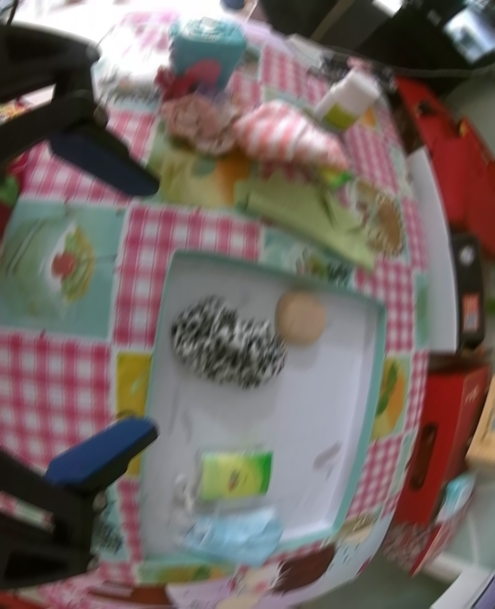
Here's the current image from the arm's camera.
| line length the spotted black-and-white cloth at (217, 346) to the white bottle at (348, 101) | 0.335 m. |
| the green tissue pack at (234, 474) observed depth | 0.187 m. |
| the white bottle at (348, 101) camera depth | 0.247 m. |
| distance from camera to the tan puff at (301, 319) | 0.232 m. |
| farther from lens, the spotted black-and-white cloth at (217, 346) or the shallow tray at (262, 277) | The shallow tray. |
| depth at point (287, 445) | 0.235 m. |
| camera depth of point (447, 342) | 0.345 m. |
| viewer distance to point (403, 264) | 0.329 m. |
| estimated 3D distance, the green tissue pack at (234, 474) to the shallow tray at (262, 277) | 0.174 m. |
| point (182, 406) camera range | 0.203 m. |
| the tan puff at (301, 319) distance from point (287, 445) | 0.127 m. |
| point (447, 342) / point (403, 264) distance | 0.161 m. |
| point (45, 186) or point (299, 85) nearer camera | Point (45, 186). |
